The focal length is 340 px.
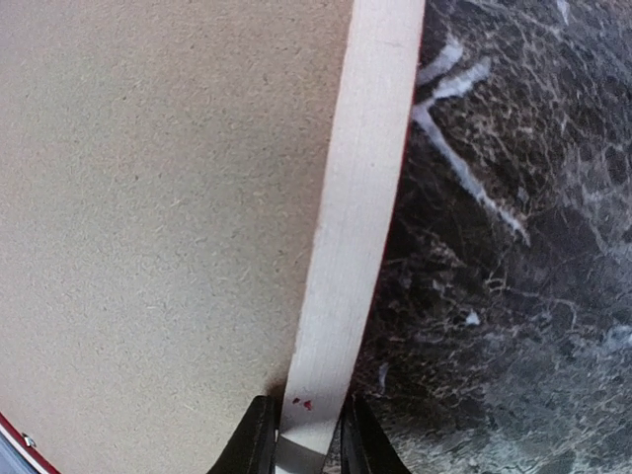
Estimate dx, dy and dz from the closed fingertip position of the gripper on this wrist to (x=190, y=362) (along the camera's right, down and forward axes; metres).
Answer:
(-0.039, -0.011, 0.009)

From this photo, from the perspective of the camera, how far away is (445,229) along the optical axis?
84 millimetres

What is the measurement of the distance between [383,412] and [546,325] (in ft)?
0.187

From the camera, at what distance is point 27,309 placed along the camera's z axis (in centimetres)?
12.1

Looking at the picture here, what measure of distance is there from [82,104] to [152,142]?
39 millimetres

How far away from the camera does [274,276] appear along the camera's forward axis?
91mm

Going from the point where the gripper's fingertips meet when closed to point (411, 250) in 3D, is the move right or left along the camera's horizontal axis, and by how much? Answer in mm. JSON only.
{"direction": "right", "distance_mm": 27}

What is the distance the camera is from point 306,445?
0.281 feet

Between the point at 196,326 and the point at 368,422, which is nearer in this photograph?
the point at 368,422

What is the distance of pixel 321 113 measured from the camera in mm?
82

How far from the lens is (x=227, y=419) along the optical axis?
0.103 m

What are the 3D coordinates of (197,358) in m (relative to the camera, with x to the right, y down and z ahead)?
(-0.036, 0.039, 0.101)

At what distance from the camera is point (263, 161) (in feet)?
0.285

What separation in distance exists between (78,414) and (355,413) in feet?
0.467

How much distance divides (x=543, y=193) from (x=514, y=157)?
1.3 centimetres

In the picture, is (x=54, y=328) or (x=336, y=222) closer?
(x=336, y=222)

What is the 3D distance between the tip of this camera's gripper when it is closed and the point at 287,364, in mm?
16

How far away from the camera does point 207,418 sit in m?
0.105

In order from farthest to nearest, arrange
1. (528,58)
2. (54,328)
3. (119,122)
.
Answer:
(54,328), (119,122), (528,58)

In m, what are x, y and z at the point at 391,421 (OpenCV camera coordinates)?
(0.027, 0.059, 0.096)

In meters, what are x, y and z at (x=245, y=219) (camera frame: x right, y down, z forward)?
(-0.017, -0.005, 0.090)

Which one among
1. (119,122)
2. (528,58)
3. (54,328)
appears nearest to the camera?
(528,58)

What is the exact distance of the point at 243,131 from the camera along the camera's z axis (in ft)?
0.284

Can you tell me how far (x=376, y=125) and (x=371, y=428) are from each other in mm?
71

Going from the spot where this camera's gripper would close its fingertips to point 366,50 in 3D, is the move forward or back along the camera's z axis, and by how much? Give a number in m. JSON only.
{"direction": "back", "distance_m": 0.023}

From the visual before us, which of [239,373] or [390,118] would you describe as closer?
[390,118]

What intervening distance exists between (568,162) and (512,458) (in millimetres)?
99
